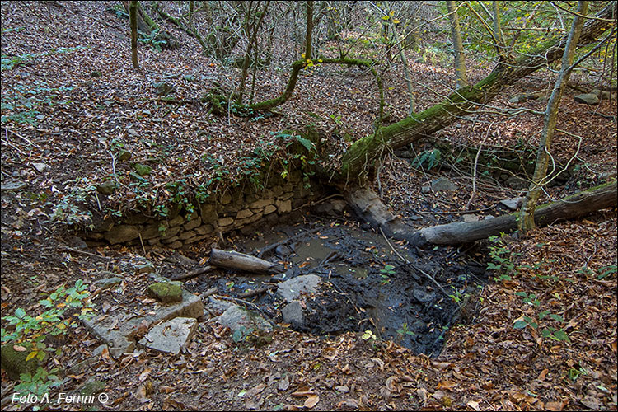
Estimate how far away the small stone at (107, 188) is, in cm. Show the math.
Opposite edges: (96, 187), (116, 187)
Physical size ~ 25.0 cm
Size in pixels = 116 - 96 = 20 px
Focal length ~ 330 px
Distance = focal length * physical size / size in pixels = 330 * 25.0 / 20 = 412.5 cm
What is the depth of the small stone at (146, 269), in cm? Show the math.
Opposite edges: (135, 269), (154, 267)
Physical size ~ 21.7 cm
Size in pixels = sqrt((154 - 135)**2 + (269 - 267)**2) = 19 px
Distance = focal length * physical size / size in pixels = 330 * 21.7 / 19 = 376.9 cm
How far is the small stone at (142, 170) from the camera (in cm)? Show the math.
Opposite edges: (133, 167), (151, 172)
Physical size ~ 26.2 cm
Size in pixels = sqrt((151 - 133)**2 + (172 - 167)**2) = 19 px
Distance = focal length * physical size / size in pixels = 330 * 26.2 / 19 = 455.1 cm
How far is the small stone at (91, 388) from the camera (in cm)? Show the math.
Opposite edges: (78, 391), (105, 385)
Physical size ~ 18.9 cm
Size in pixels = sqrt((105 - 78)**2 + (391 - 385)**2) = 28 px
Distance = focal length * physical size / size in pixels = 330 * 18.9 / 28 = 222.7 cm
